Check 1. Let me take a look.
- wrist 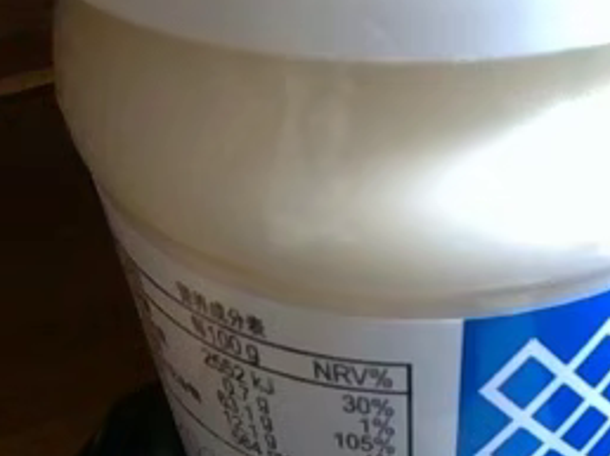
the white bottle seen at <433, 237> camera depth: 5.8 cm
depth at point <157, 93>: 6.1 cm
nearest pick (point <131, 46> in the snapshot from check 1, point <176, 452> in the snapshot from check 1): point <131, 46> in the snapshot from check 1
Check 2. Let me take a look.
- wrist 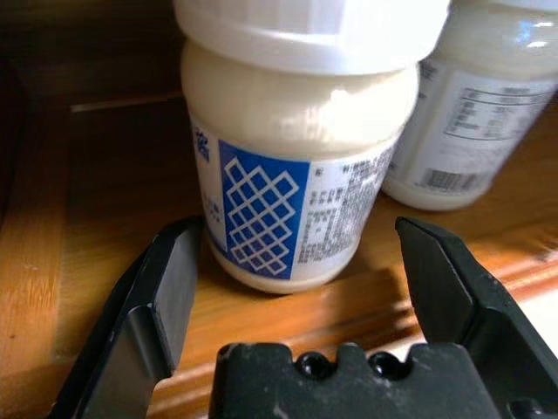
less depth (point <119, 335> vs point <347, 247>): point <119, 335>
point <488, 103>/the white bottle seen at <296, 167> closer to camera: the white bottle seen at <296, 167>
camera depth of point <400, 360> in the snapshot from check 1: 6.4 cm
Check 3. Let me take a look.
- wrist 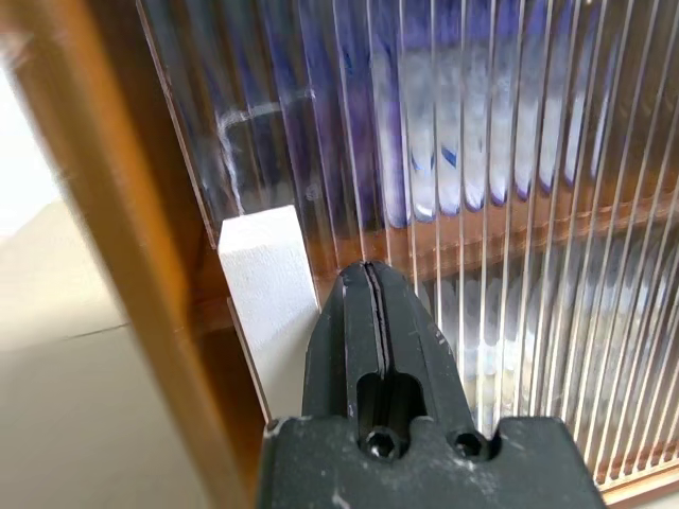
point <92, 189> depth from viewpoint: 9.0 cm
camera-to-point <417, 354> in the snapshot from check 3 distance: 7.2 cm
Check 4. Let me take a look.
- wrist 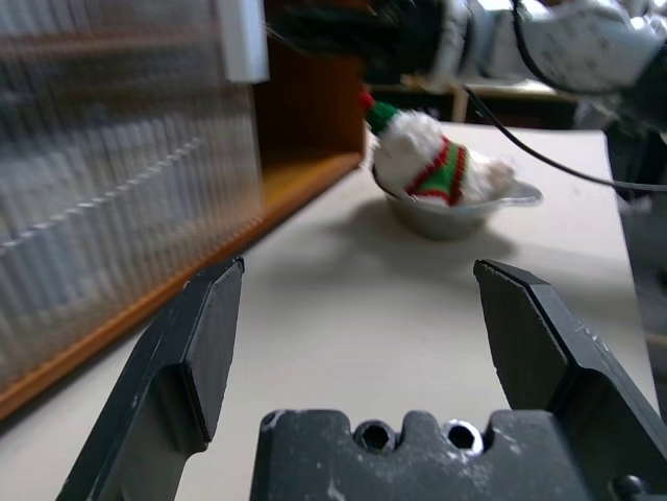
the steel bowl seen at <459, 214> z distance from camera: 33.9 cm
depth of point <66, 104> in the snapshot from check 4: 19.7 cm
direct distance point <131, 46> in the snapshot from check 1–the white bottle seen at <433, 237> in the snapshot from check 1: 2.3 cm
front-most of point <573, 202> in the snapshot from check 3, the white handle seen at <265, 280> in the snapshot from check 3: the white handle seen at <265, 280> in the snapshot from check 3
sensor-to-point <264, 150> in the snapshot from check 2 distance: 7.4 cm
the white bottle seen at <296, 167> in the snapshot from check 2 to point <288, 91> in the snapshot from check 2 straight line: 1.7 cm
